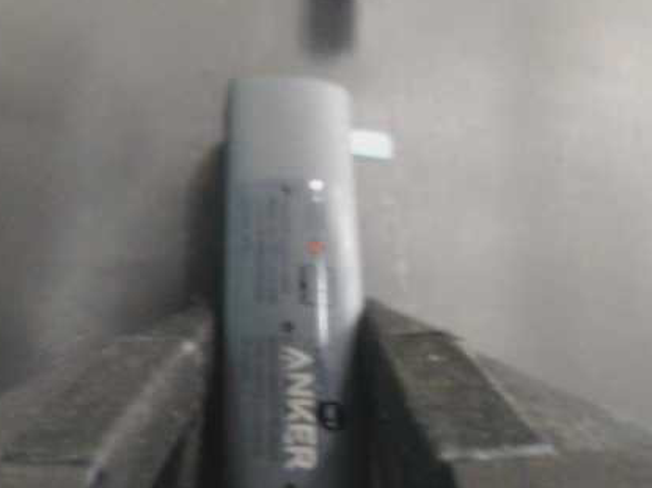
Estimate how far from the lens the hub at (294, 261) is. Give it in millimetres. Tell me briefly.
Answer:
The range from the camera to the hub at (294, 261) is 149mm.
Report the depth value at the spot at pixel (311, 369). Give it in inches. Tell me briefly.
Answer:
In camera coordinates, the spot at pixel (311, 369) has a depth of 5.6in.
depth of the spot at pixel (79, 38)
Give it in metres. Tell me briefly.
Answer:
The range from the camera to the spot at pixel (79, 38) is 0.150m.
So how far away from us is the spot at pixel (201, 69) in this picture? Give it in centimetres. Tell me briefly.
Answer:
Relative to the camera, the spot at pixel (201, 69) sits at a depth of 15.6cm.
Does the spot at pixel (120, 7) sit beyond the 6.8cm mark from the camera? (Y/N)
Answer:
Y
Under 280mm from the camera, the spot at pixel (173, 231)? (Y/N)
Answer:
Y
